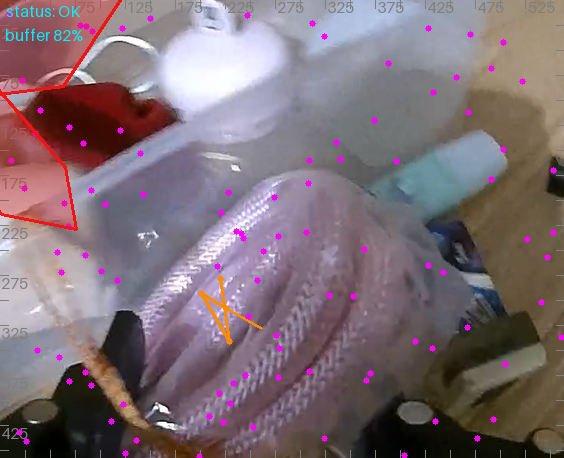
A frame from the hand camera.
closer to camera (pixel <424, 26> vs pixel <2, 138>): pixel <424, 26>
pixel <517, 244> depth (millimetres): 159
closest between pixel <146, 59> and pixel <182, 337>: pixel <182, 337>
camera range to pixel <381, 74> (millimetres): 136
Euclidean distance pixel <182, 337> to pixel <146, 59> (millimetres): 187
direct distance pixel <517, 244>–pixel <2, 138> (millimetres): 210
